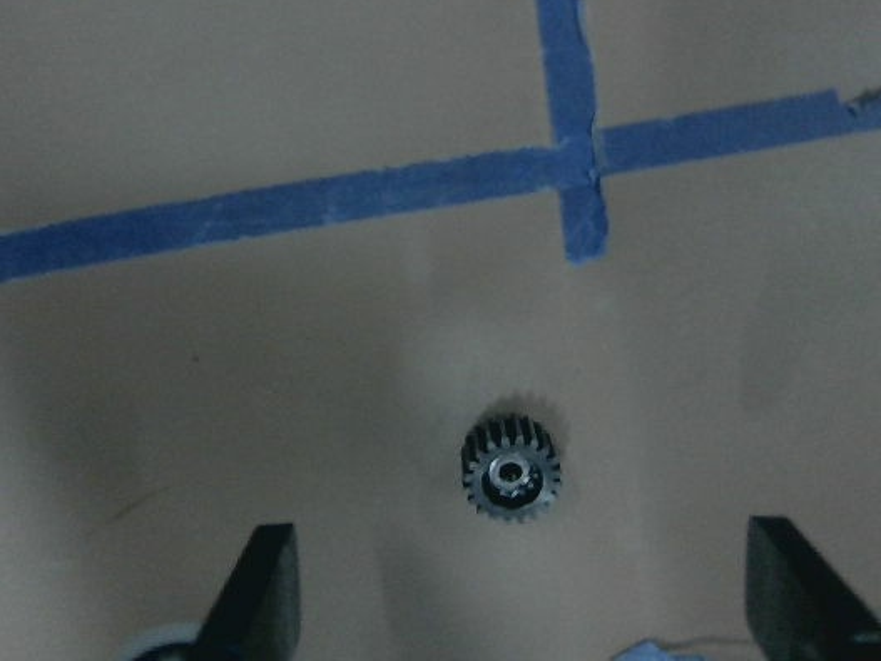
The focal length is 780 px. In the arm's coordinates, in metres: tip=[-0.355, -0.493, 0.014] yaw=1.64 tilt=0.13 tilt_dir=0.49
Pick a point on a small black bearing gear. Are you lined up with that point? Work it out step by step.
Small black bearing gear: at (510, 467)
Spot straight below the gripper: (511, 512)
Gap right in the picture ≈ 0.001 m
Gap up in the picture ≈ 0.008 m
Picture right, in the arm's axes = (cos(yaw), sin(yaw)) = (cos(1.64), sin(1.64)) = (-0.069, 0.998)
Picture up, in the arm's axes = (-sin(yaw), cos(yaw)) = (-0.998, -0.069)
Move = gap right * picture right + gap up * picture up = 0.001 * (-0.069, 0.998) + 0.008 * (-0.998, -0.069) = (-0.008, 0.000) m
Goal = tip + move = (-0.355, -0.493) + (-0.008, 0.000) = (-0.363, -0.493) m
Distance to move = sqrt((-0.008)^2 + 0.000^2) = 0.008 m
Lined up (within 0.02 m)? 0.008 < 0.02, so yes
